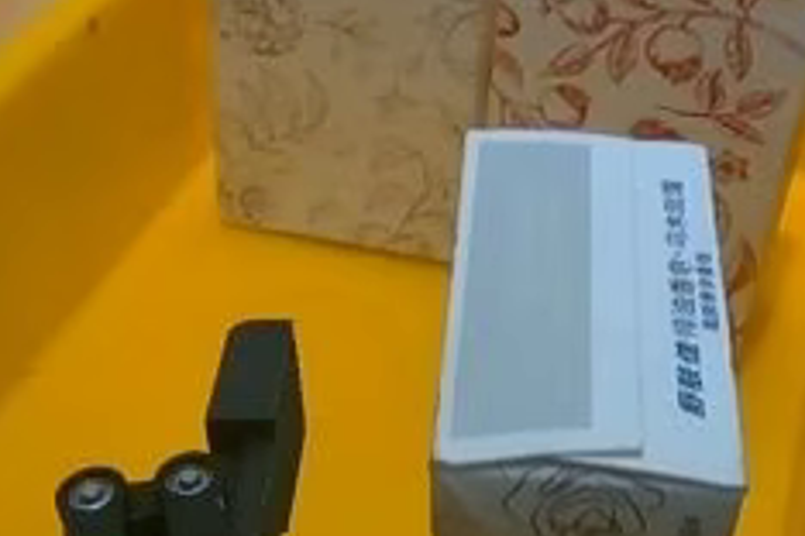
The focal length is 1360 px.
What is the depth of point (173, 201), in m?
0.329
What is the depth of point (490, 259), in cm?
17.5
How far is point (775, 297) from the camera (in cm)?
31.3
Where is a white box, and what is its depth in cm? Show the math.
Location: (589, 472)
Edges: (442, 391), (734, 391)
Size in the image = 734 − 442 = 292 px
Physical size ≈ 3.4 cm
Distance from the camera = focal length × physical size / size in the image = 1360 × 3.4 / 292 = 15.8 cm
